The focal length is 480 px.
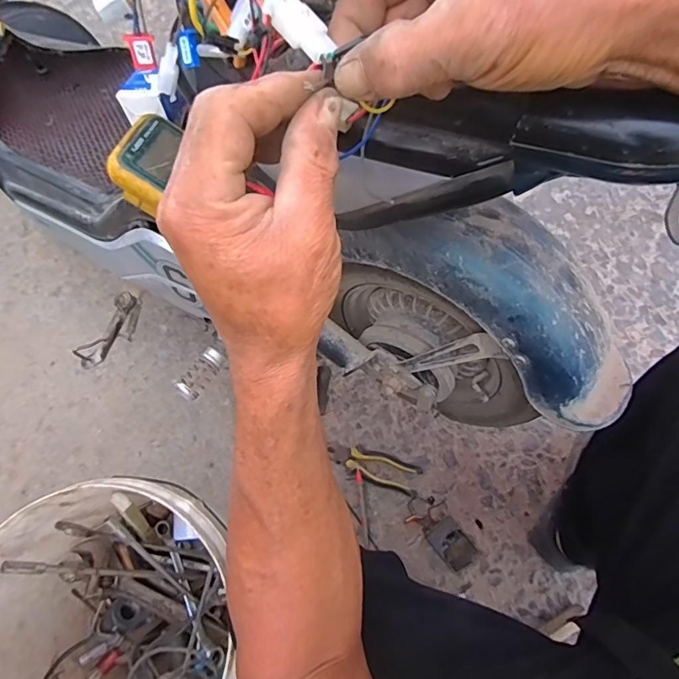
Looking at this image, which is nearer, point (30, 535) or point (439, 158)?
point (439, 158)

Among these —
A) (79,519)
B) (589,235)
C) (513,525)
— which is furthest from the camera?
(589,235)

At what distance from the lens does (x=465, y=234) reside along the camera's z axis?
42.2 cm

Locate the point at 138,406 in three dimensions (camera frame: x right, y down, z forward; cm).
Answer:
(-39.6, 13.2, 95.1)

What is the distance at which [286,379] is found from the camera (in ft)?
0.754

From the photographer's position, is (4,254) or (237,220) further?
(4,254)

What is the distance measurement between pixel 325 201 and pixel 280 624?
240 mm

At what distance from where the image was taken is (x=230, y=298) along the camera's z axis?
0.661ft

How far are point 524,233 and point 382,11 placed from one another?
0.264 m

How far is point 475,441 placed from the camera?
35.48 inches

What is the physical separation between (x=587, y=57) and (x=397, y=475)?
0.795m

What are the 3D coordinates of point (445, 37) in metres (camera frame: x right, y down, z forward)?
(0.038, -0.107, 0.171)

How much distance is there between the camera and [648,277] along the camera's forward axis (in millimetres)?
1006

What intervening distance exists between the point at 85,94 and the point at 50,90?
0.055 m

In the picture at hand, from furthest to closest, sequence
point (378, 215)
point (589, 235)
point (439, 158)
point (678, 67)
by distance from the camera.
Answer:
point (589, 235) → point (378, 215) → point (439, 158) → point (678, 67)

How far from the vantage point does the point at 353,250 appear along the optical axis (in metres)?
0.489

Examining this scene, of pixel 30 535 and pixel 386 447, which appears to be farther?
pixel 386 447

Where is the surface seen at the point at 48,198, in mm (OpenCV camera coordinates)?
(-433, -209, 715)

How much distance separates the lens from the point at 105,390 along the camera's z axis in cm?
97.1

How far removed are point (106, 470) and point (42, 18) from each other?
2.519 ft

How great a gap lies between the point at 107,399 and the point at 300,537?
82.1 cm

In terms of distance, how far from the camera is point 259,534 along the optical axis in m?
0.271

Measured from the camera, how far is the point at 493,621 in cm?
44.7
